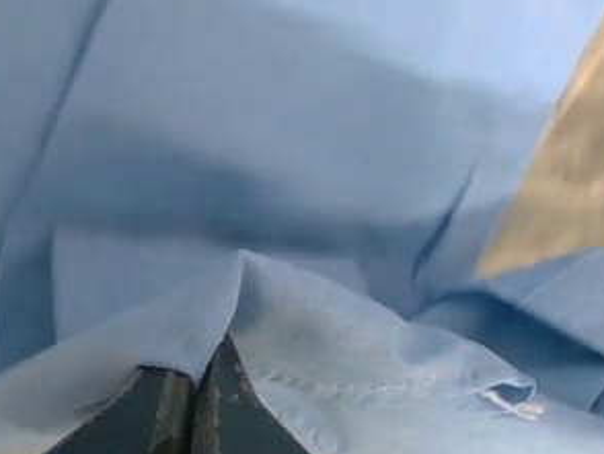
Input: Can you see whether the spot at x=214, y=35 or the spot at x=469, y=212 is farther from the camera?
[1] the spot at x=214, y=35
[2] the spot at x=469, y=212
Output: [2] the spot at x=469, y=212
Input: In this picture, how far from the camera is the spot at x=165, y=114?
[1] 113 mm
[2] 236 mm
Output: [2] 236 mm
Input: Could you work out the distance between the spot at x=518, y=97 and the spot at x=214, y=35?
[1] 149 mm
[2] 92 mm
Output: [1] 149 mm
